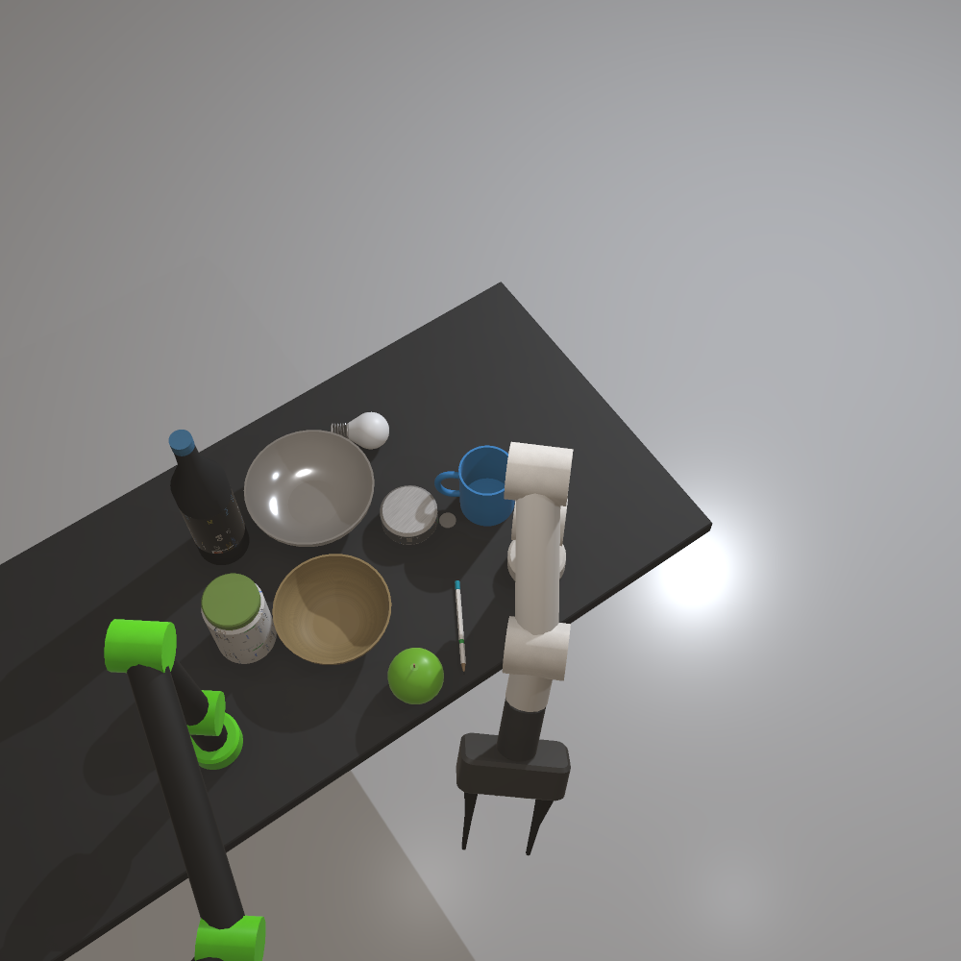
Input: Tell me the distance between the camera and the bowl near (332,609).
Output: 6.0 ft.
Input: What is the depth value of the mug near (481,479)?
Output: 6.3 ft.
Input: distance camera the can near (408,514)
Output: 6.1 ft.
